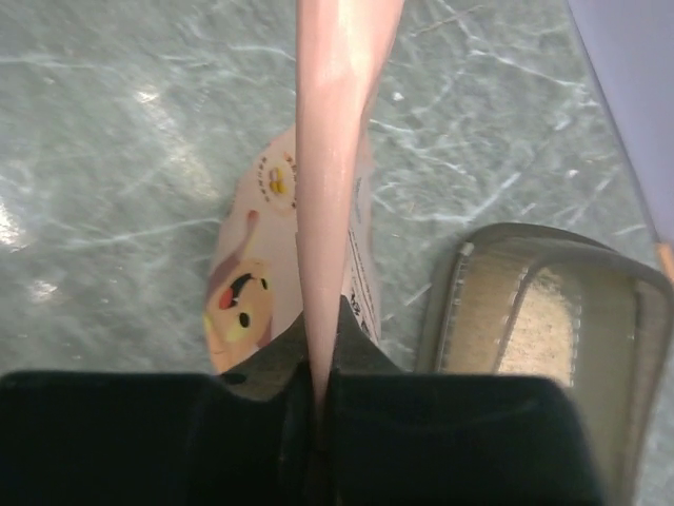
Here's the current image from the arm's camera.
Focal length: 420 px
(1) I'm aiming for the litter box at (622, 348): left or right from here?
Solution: right
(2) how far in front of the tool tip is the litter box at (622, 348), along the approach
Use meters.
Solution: 0.129 m
